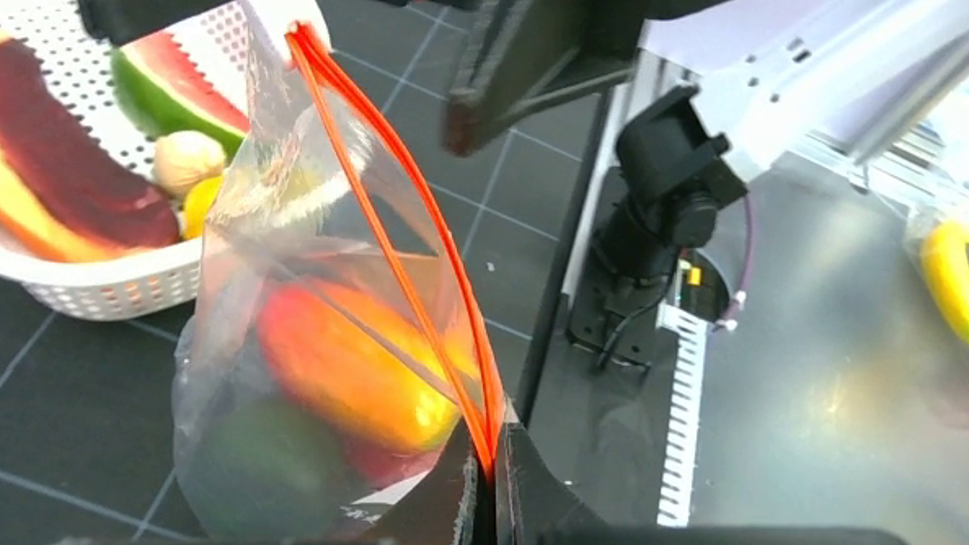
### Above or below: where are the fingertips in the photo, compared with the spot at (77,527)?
above

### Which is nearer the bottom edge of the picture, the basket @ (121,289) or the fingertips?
the fingertips

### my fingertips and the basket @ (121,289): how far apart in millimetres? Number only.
284

